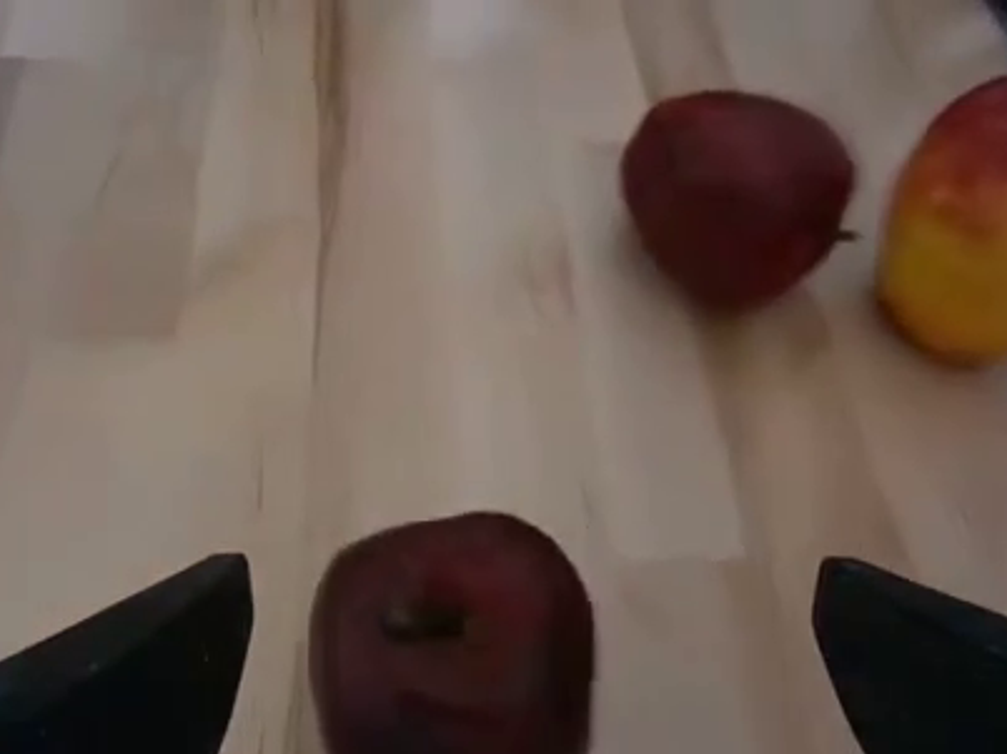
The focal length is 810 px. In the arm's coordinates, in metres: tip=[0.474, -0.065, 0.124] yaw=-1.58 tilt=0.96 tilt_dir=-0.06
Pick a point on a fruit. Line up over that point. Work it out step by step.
Fruit: pixel (449, 650)
Going straight down, the gripper lands at: (516, 711)
Error right in the picture ≈ -0.013 m
Error up in the picture ≈ 0.011 m
Picture right, in the arm's axes = (cos(yaw), sin(yaw)) = (cos(-1.58), sin(-1.58)) = (-0.009, -1.000)
Picture up, in the arm's axes = (-sin(yaw), cos(yaw)) = (1.000, -0.009)
Move = error right * picture right + error up * picture up = -0.013 * (-0.009, -1.000) + 0.011 * (1.000, -0.009) = (0.011, 0.013) m
New position = tip + move = (0.474, -0.065) + (0.011, 0.013) = (0.485, -0.052) m
Length of the move = sqrt(0.011^2 + 0.013^2) = 0.017 m
Lined up to begin with (within 0.02 m)? 0.017 < 0.02, so yes
